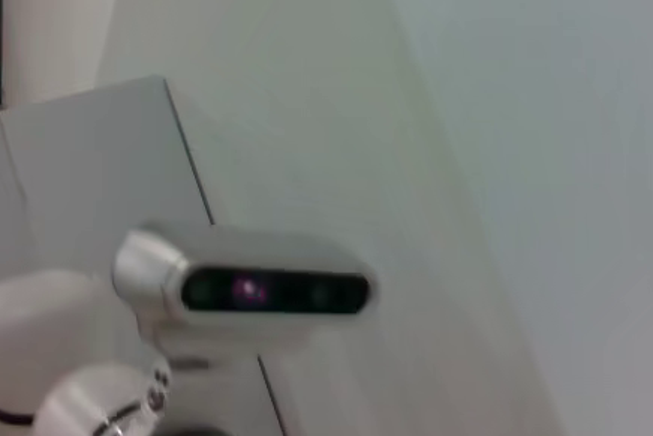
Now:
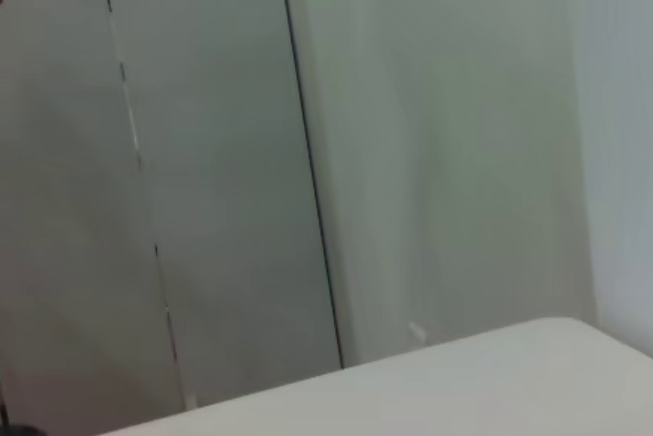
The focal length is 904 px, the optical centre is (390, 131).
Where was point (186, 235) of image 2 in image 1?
out of view
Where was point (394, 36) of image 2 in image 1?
[373, 366]
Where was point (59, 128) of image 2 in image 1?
out of view
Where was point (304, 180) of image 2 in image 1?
out of view
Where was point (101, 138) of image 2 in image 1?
out of view
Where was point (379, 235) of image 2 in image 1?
out of view
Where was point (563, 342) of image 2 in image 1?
out of view
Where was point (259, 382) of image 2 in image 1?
out of view
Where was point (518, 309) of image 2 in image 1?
out of view
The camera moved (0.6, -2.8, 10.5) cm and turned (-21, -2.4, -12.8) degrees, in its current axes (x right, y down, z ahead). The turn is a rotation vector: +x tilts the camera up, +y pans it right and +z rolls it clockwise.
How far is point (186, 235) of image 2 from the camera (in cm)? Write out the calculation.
Same point in image 1: out of view, so can't triangulate
Estimated depth ≈ 194.1 cm
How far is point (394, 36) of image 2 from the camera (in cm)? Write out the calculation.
Same point in image 1: (373, 366)
Lens distortion: small
With the camera's turn undone = (373, 366) rotated by (21, 2.4, 12.8) degrees = (397, 27)
Disparity in y = 27 - 36 = -9 px, too small to triangulate
Estimated depth ≈ 129.5 cm
